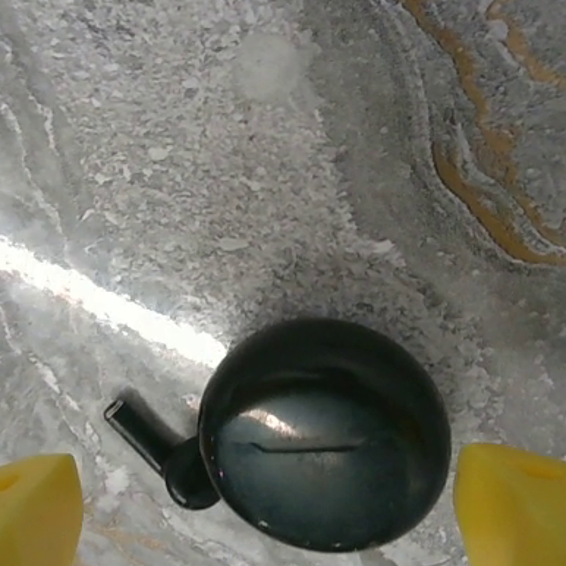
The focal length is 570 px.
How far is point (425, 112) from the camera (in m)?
0.100
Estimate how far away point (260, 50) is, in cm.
10.2
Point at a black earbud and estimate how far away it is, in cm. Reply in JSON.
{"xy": [157, 452], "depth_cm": 13.2}
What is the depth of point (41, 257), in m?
0.126
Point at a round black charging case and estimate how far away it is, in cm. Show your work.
Location: (324, 434)
Edges: (243, 342), (338, 551)
Apparent span = √((338 - 243)² + (551 - 342)²) = 230 px
Real span ≈ 4.6 cm
Depth = focal length × real span / apparent span = 570 × 4.6 / 230 = 11.4 cm
